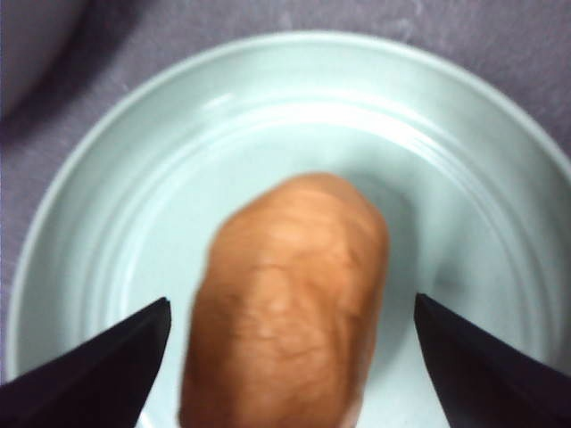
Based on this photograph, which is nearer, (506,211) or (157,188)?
(506,211)

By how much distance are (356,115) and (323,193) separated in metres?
0.057

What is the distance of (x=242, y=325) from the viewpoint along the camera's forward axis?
0.099m

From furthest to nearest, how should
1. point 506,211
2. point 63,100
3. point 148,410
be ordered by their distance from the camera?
point 63,100, point 148,410, point 506,211

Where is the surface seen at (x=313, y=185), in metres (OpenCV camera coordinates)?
(0.005, -0.007, 0.108)

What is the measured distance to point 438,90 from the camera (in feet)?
0.439

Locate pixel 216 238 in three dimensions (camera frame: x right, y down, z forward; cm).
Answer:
(-2.1, 0.7, 11.1)

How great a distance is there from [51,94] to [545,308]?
0.222m

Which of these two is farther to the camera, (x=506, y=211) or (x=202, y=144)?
(x=202, y=144)

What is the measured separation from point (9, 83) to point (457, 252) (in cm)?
18.2

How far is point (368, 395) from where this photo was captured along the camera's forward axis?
141 millimetres

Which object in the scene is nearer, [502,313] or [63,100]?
[502,313]

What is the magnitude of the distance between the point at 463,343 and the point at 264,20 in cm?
14.9

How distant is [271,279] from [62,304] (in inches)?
4.11

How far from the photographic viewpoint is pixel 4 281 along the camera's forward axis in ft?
0.595

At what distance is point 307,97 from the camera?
0.153 m

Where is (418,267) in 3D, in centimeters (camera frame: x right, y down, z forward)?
(4.5, 1.9, 14.4)

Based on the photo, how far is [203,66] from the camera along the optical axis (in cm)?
14.9

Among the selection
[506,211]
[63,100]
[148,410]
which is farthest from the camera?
[63,100]

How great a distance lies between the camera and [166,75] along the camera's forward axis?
149mm

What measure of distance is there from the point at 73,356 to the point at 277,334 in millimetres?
45

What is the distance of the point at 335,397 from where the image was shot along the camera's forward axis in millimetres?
96

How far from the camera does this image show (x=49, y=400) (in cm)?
7.1
